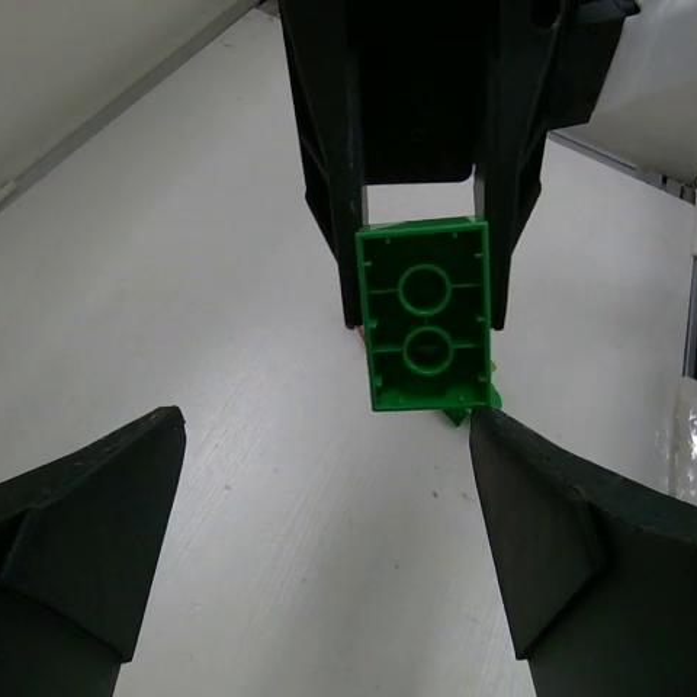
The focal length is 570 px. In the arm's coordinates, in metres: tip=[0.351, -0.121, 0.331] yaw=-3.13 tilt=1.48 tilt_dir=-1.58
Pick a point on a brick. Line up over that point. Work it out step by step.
Brick: pixel (427, 312)
Where the gripper would land: (265, 620)
Offset right in the picture ≈ 0.022 m
Offset up in the picture ≈ 0.018 m
Picture right, in the arm's axes = (cos(yaw), sin(yaw)) = (cos(-3.13), sin(-3.13)) = (-1.000, -0.012)
Picture up, in the arm's axes = (-sin(yaw), cos(yaw)) = (0.012, -1.000)
Move = offset right · picture right + offset up · picture up = 0.022 · (-1.000, -0.012) + 0.018 · (0.012, -1.000) = (-0.022, -0.018) m
Target = tip + move = (0.351, -0.121) + (-0.022, -0.018) = (0.329, -0.139) m
Distance to move = √((-0.022)² + (-0.018)²) = 0.028 m
Lined up before moving (within 0.02 m)? 0.028 ≥ 0.02, so no
